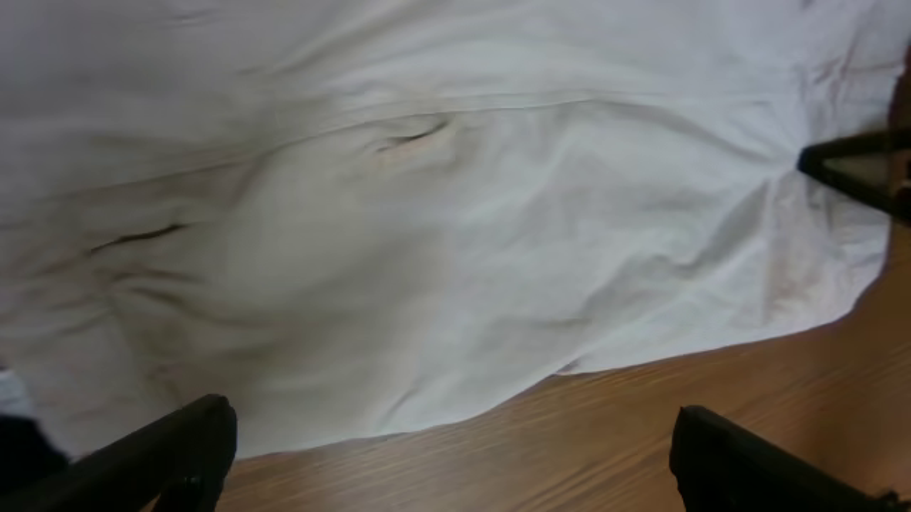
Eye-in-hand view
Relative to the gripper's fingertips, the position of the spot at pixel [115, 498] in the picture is lower.
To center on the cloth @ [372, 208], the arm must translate left.
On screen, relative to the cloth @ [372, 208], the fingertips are lower.
